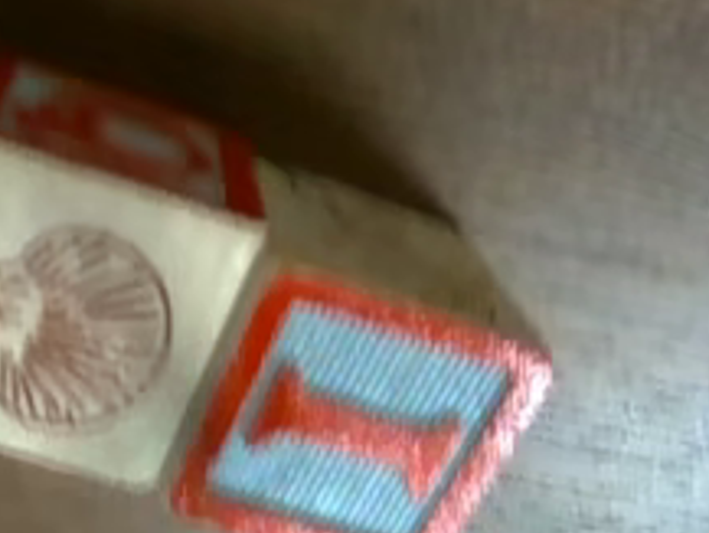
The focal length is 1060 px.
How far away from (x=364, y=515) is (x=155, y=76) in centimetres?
5.2

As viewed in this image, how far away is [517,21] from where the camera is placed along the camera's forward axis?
0.404ft

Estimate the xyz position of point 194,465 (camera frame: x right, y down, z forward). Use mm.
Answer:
(-16, 20, 105)

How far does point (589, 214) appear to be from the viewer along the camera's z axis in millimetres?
134

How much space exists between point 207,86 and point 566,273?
0.161ft

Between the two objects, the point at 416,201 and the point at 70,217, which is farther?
the point at 416,201

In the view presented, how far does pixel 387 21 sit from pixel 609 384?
0.055m

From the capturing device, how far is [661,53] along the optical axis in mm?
128

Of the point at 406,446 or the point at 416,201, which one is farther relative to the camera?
the point at 416,201

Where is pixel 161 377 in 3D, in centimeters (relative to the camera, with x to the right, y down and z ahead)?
(-1.8, 1.1, 10.0)

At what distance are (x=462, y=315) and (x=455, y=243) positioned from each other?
0.077ft

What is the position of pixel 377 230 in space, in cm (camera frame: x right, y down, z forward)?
(0.2, -0.4, 11.7)

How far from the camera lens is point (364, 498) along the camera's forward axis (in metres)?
0.110

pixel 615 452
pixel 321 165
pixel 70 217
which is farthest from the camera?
pixel 615 452

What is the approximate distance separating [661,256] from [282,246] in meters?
0.056

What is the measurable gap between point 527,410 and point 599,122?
38 mm

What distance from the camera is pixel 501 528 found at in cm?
15.1

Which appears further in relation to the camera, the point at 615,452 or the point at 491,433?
the point at 615,452

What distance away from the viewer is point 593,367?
0.143 metres

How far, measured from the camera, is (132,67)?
0.117 meters

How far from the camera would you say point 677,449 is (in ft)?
0.493

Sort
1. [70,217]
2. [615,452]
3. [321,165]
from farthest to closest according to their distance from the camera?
[615,452] → [321,165] → [70,217]

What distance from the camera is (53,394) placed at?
0.322 feet
